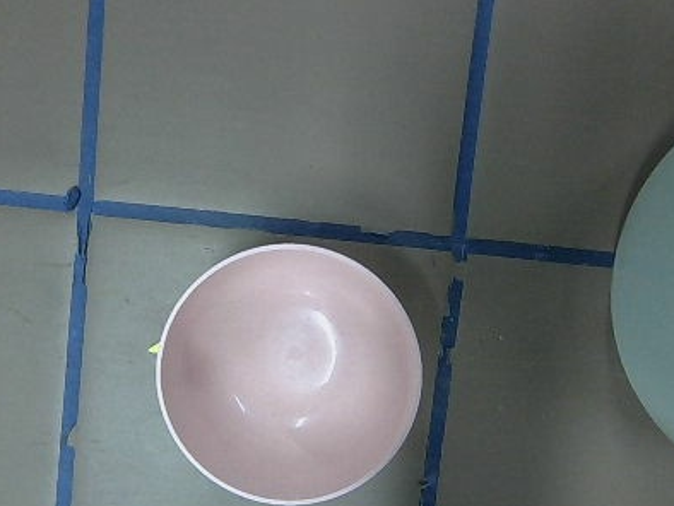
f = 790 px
The pot at (659, 320) from the surface at (507, 450), distance? [centimeters] A rough figure will do.
The actual distance between the pot at (659, 320) and the surface at (507, 450) is close to 14 cm.
Along the viewing direction, how far away is the pot at (659, 320)? [centimeters] A rough figure will do.
The pot at (659, 320) has a depth from the camera of 42 cm.
Determine whether the surface at (507, 450) is located at a distance greater than 100 cm from the camera. (Y/N)
N
Does the surface at (185, 96) sit beyond the 30 cm mark from the camera? (Y/N)
Y
What's the range from the camera to the surface at (418, 108)? [centimeters] A rough figure will do.
The distance from the camera to the surface at (418, 108) is 50 cm.
From where this photo was taken, how far away is the surface at (592, 43)? [centimeters] A rough figure will do.
From where the picture was taken, the surface at (592, 43) is about 49 cm away.
